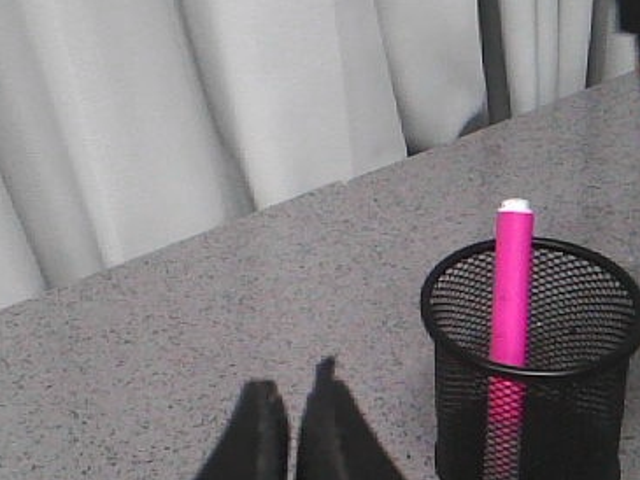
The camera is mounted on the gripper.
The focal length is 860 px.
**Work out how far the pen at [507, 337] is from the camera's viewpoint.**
Approximately 35.1 cm.

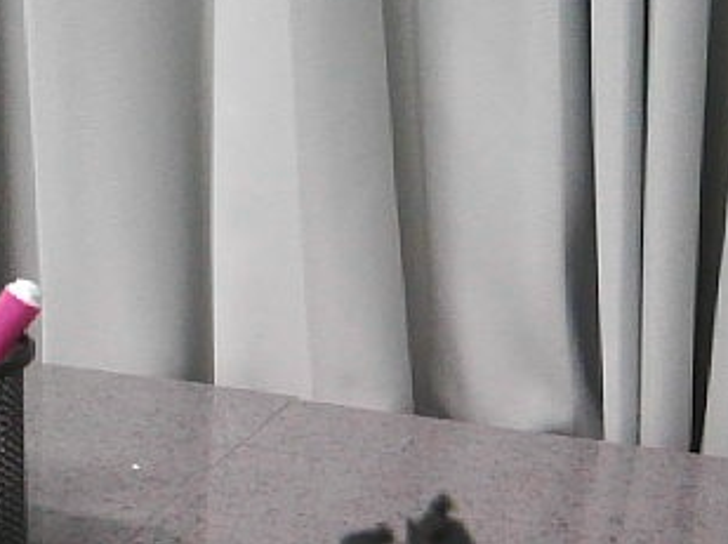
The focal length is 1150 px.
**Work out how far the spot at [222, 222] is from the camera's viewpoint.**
Approximately 71.3 cm.

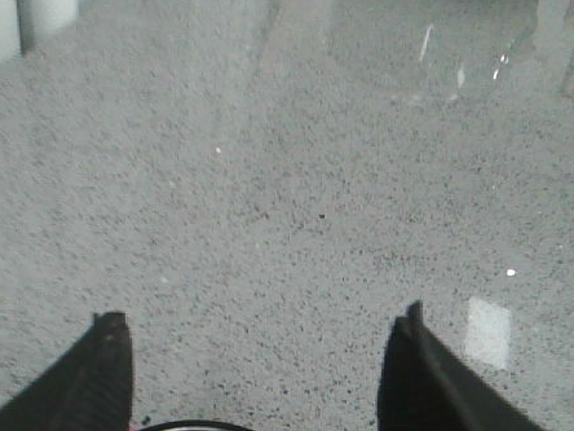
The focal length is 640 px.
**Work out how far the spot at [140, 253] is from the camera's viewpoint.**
Approximately 35.3 cm.

